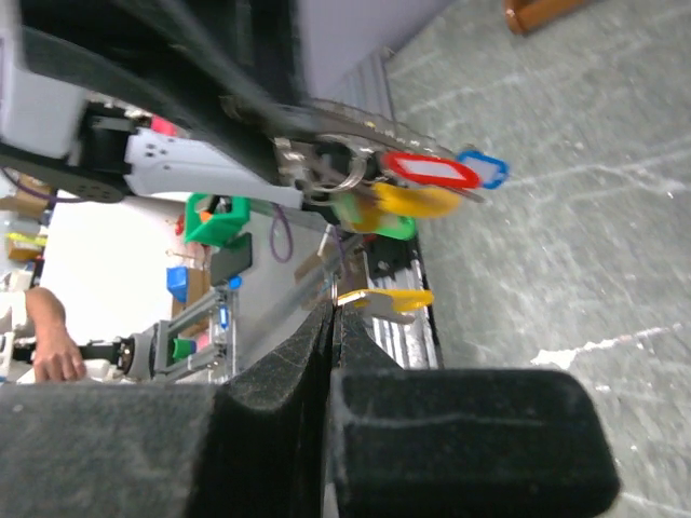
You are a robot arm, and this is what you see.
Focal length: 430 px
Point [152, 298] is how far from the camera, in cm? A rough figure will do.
In this image, the depth of point [152, 298] is roughly 262 cm.

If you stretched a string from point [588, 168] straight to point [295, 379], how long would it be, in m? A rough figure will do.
Taking depth into account, point [588, 168] and point [295, 379] are 0.43 m apart.

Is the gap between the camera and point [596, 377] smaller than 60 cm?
Yes.

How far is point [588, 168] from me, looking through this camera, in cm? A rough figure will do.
From where the picture was taken, point [588, 168] is about 41 cm away.

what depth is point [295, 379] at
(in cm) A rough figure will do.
From the lens, point [295, 379] is about 8 cm away.

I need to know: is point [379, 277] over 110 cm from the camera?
No.

